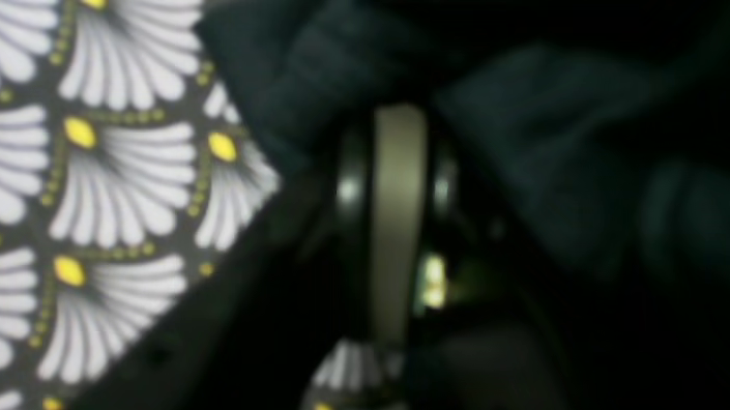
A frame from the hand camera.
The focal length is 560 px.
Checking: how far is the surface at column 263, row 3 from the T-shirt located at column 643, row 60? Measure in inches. 3.0
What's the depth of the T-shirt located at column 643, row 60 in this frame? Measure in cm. 10.9
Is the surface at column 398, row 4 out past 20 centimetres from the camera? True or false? False.
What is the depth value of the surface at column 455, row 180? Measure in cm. 9.3
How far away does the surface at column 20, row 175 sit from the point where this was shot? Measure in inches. 3.8
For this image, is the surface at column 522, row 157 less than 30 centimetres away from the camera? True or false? True.
